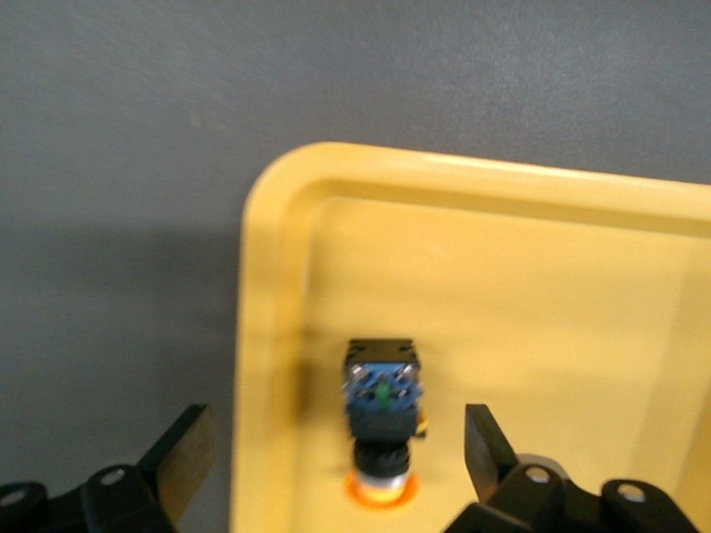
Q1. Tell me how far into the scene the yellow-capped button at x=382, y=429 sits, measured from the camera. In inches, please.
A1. about 7.7 inches

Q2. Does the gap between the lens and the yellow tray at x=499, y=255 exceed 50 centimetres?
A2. no

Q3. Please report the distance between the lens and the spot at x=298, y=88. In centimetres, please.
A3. about 19.4 centimetres

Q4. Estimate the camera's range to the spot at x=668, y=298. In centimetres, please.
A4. about 21.3 centimetres

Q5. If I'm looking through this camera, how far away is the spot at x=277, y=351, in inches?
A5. about 7.7 inches

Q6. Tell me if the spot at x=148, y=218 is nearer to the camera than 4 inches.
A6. no

